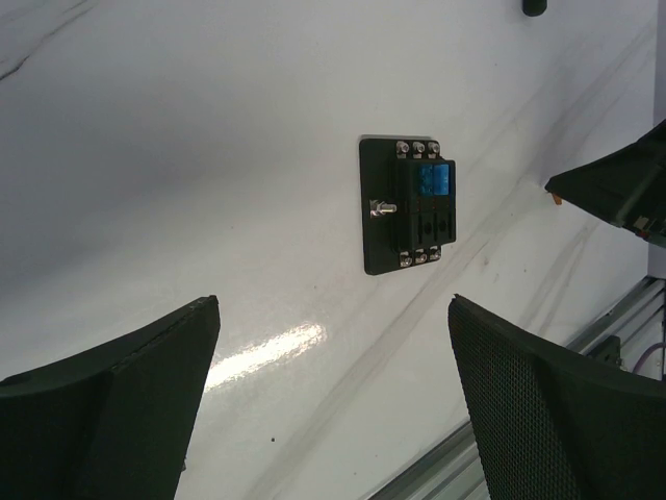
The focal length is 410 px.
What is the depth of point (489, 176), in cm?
33.5
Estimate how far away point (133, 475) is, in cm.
9.0
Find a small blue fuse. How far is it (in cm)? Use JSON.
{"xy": [440, 182], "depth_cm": 25.6}
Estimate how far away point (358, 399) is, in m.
0.271
